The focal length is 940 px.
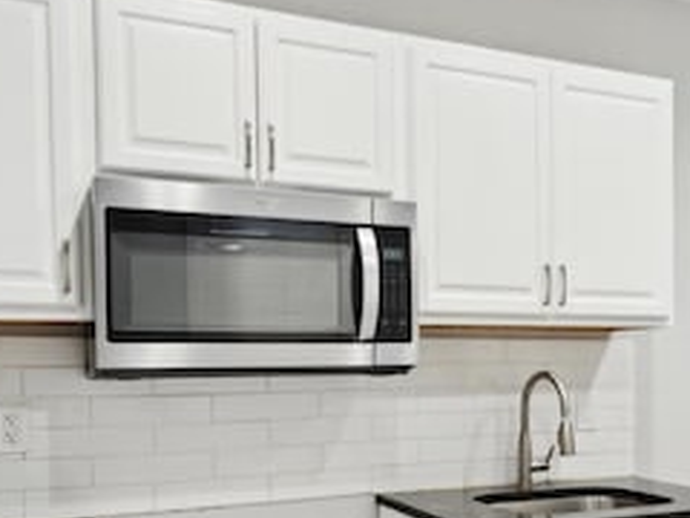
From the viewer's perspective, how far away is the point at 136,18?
233cm

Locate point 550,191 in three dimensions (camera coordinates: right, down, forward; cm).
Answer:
(60, -19, 270)

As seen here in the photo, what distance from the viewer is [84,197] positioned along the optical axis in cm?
225

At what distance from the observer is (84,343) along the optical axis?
2535mm

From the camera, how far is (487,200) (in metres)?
2.64

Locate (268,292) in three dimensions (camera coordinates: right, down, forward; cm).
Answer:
(-18, 9, 234)

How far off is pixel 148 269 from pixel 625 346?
5.60ft

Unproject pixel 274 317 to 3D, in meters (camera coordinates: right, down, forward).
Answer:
(-0.16, 0.15, 2.34)

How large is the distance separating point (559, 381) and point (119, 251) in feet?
4.55

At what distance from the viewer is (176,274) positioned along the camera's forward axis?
225 centimetres

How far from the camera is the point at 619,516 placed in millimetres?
2260

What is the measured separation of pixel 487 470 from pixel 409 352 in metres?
0.68

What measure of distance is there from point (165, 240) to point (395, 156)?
2.17 feet

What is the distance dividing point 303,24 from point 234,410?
3.41 feet

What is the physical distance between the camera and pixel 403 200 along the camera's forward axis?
8.31 ft

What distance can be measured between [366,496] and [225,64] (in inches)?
49.6

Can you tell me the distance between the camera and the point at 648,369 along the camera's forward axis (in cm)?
317

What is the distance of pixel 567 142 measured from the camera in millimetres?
2741
